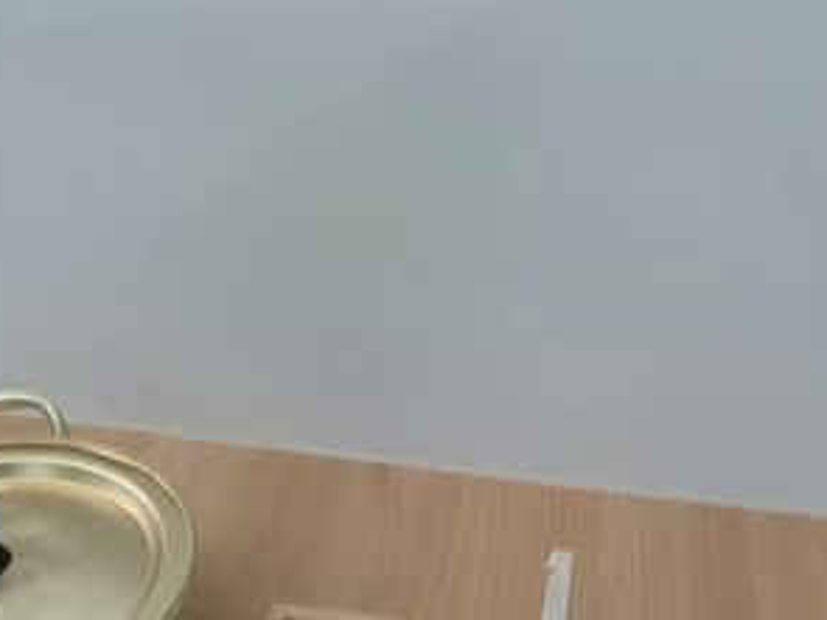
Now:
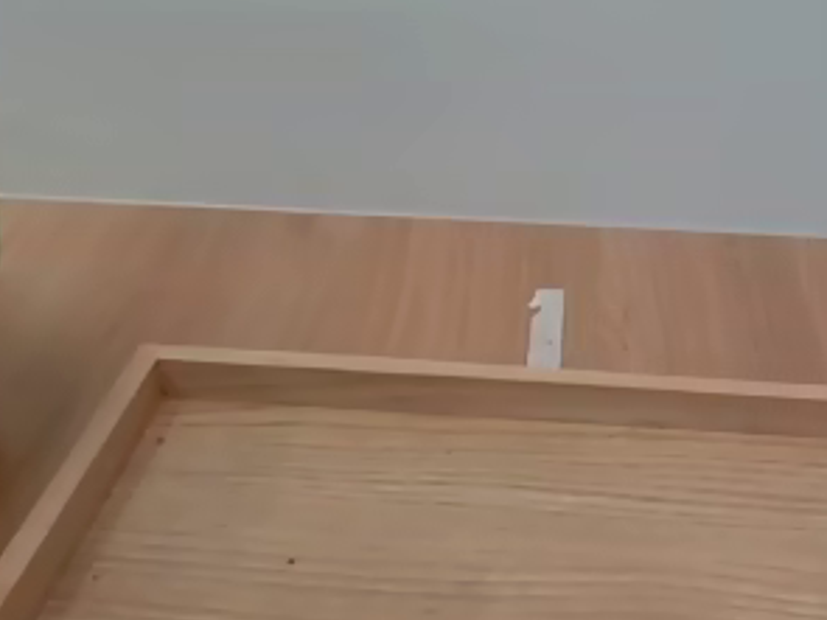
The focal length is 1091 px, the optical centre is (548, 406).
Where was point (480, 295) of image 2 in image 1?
[510, 554]
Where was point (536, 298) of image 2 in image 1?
[552, 559]
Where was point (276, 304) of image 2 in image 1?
[360, 552]
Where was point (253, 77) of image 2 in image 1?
[353, 371]
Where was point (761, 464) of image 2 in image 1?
out of view
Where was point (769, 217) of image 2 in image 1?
[733, 493]
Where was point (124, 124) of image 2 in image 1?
[253, 393]
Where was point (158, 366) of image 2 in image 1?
out of view
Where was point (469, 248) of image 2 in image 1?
[504, 506]
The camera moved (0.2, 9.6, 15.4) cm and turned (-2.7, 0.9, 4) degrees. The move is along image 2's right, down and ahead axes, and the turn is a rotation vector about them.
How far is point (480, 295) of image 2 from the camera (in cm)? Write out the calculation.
Same point in image 1: (510, 554)
Lens distortion: small
Corrected for the turn = (510, 554) rotated by (2.7, -0.9, -4) degrees = (502, 505)
Parallax in y = 505 - 295 = 210 px
Pixels from centre = 505 - 406 = 99 px
Depth = (focal length * move down - pixels from centre * move ahead) / parallax = (1091 * 9.6 - 99 * 15.4) / 210 = (10473.6 - 1524.6) / 210 = 8949 / 210 = 42.6 cm
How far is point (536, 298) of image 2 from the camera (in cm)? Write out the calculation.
Same point in image 1: (552, 559)
Lens distortion: small
Corrected for the turn = (552, 559) rotated by (2.7, -0.9, -4) degrees = (544, 507)
Parallax in y = 507 - 298 = 209 px
Pixels from centre = 507 - 406 = 101 px
Depth = (focal length * move down - pixels from centre * move ahead) / parallax = (1091 * 9.6 - 101 * 15.4) / 209 = (10473.6 - 1555.4) / 209 = 8918.2 / 209 = 42.7 cm
